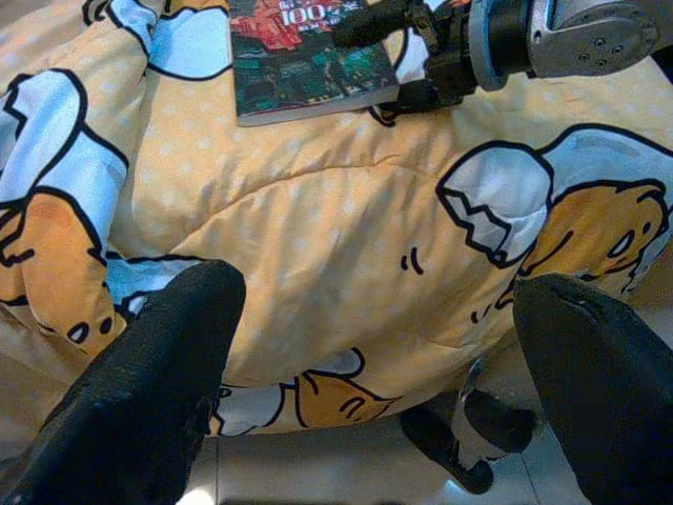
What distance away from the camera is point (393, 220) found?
363 mm

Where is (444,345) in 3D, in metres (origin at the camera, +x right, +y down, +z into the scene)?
(0.114, 0.104, 0.472)

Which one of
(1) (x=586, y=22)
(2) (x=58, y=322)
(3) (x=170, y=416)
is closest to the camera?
(3) (x=170, y=416)

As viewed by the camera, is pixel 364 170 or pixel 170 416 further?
pixel 364 170

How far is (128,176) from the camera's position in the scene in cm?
33.0

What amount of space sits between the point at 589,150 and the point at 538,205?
0.07 meters

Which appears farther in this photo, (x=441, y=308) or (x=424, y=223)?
(x=441, y=308)

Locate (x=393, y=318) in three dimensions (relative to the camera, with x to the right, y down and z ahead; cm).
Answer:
(5.1, 6.3, 40.6)

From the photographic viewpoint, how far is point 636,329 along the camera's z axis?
0.07 m

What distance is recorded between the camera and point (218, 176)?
0.34 m

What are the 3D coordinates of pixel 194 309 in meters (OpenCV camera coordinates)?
(-0.026, 0.010, 0.076)

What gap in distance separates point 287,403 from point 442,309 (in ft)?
0.78

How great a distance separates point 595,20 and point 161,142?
1.008 feet

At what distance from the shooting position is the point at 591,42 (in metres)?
0.24

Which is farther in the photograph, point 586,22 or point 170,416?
point 586,22

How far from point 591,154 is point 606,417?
37.6cm

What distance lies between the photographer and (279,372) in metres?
0.41

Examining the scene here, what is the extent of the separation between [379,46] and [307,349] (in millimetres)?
293

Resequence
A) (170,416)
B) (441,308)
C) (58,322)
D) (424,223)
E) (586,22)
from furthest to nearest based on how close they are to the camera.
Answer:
(441,308), (424,223), (58,322), (586,22), (170,416)

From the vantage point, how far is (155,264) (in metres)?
0.35

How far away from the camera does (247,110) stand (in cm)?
36.0

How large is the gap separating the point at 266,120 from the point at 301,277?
5.30 inches

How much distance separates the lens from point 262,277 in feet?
1.14
